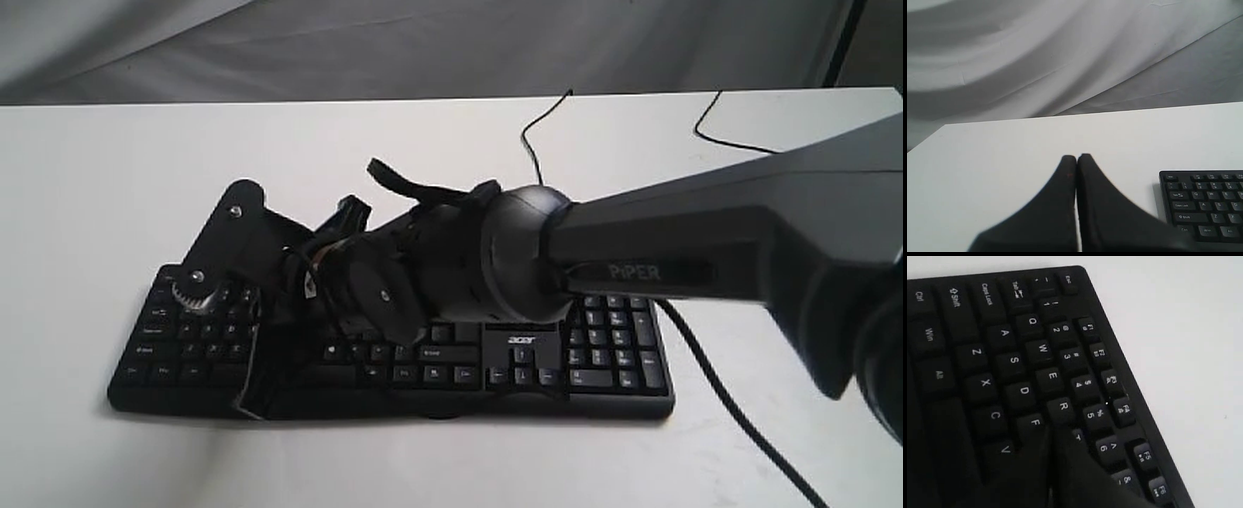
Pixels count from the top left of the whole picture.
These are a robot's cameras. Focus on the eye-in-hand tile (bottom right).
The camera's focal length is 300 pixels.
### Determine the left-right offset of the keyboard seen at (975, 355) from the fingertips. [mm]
left 41

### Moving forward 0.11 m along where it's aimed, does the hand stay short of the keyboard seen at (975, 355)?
no

